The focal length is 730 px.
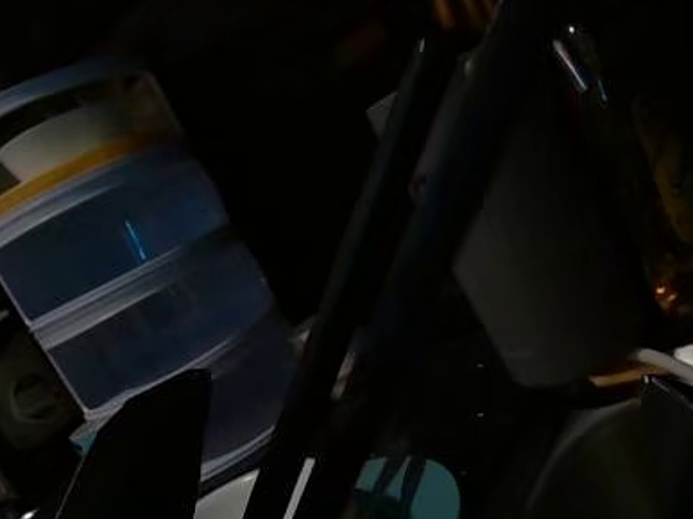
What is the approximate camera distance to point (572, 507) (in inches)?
17.47

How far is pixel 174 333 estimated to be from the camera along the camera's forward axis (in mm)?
665

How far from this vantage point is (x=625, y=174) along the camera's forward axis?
47.3 centimetres

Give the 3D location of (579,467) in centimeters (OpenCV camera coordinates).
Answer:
(15.3, 13.7, 46.3)

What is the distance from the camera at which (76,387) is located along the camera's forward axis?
65.4 cm

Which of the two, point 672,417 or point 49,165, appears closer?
point 672,417

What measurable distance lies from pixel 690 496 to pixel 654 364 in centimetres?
42.5

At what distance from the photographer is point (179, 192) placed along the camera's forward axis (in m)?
0.696

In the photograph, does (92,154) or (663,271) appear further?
(92,154)

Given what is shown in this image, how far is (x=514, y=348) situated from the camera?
0.503 metres

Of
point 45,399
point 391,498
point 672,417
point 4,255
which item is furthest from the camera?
point 45,399

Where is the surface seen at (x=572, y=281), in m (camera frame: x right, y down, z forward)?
(0.150, 0.015, 0.471)

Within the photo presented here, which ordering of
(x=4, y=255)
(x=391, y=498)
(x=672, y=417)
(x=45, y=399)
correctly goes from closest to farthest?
(x=672, y=417) < (x=391, y=498) < (x=4, y=255) < (x=45, y=399)

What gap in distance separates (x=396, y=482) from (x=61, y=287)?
0.367 m

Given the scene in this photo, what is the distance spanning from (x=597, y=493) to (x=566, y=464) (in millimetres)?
27

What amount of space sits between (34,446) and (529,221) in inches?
27.00

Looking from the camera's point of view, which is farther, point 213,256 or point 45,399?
point 45,399

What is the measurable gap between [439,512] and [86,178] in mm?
434

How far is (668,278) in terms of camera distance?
0.488 metres

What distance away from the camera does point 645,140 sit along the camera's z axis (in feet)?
1.523

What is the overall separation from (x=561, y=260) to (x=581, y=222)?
0.028 m

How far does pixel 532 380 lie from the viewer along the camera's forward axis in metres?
0.508

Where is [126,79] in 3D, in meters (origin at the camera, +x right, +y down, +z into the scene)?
(-0.206, -0.169, 0.688)
